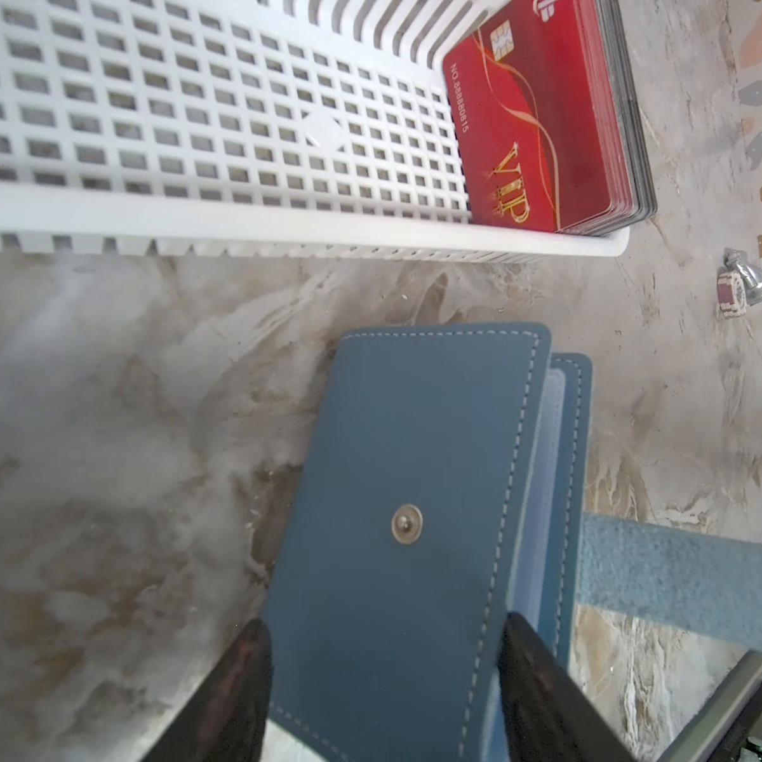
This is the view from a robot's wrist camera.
- If the camera wanted to lean toward the white basket near (261, 128), which way would it lean, right or left?
- Left.
- Pulling the white basket near (261, 128) to centre it in the picture: is the leading edge its right or left side?
- Right.
